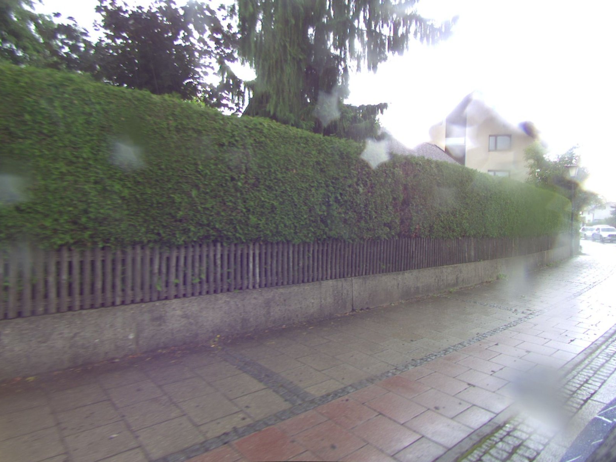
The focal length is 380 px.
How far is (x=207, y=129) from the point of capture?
4.12m

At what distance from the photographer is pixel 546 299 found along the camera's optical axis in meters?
7.22

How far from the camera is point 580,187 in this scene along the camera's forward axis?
58.6 feet

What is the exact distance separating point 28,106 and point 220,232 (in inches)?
81.3

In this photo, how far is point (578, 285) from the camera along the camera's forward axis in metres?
9.04

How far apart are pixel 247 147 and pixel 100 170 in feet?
5.33

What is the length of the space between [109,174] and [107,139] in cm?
30

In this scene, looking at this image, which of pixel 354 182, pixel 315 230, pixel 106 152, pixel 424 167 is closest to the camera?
pixel 106 152

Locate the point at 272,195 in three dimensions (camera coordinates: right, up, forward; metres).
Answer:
(-0.44, 0.43, 4.75)

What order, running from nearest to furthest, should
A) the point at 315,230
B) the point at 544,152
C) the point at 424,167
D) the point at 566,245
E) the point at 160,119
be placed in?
the point at 160,119, the point at 315,230, the point at 424,167, the point at 566,245, the point at 544,152

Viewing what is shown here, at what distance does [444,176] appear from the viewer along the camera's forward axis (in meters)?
7.80

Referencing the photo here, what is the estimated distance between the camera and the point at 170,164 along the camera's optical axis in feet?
12.6

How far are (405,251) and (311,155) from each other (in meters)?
2.83

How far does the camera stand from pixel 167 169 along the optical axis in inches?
151

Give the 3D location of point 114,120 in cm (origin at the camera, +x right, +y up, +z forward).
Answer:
(-180, 99, 352)

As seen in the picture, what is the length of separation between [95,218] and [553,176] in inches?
809

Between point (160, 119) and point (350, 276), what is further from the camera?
point (350, 276)

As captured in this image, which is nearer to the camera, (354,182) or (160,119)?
(160,119)

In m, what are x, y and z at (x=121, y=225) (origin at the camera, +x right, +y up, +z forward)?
(-1.78, 0.05, 3.62)

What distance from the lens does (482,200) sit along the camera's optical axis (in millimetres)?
8894

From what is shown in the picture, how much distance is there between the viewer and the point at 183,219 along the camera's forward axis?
13.1 ft

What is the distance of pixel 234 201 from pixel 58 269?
183 centimetres
